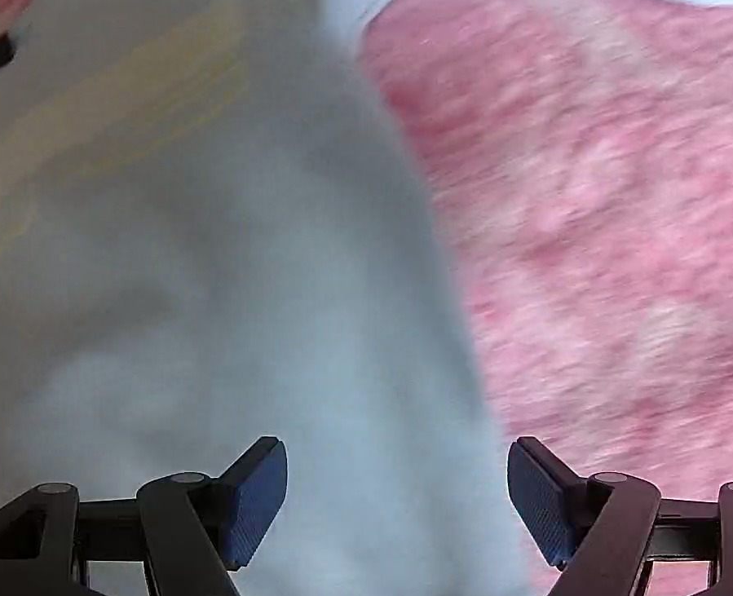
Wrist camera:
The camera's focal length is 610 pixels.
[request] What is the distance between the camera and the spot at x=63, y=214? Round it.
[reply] 0.24 metres
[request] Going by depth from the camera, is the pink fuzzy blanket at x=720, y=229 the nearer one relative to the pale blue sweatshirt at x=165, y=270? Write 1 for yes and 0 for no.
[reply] 1
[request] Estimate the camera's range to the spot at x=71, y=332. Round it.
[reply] 0.22 metres
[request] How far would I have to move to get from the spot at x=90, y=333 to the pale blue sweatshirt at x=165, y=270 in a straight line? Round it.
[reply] 0.04 metres
